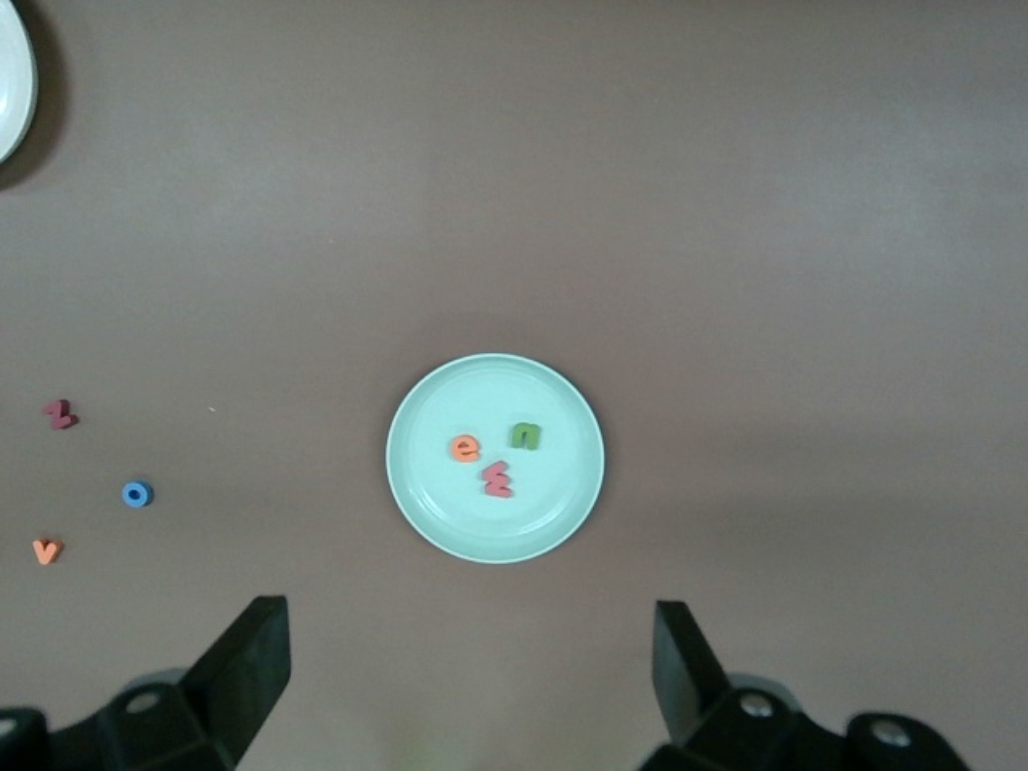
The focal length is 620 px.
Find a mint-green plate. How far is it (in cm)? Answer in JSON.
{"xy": [479, 394], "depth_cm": 57.2}
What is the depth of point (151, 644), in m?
0.632
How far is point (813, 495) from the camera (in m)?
0.587
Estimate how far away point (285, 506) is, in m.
0.603
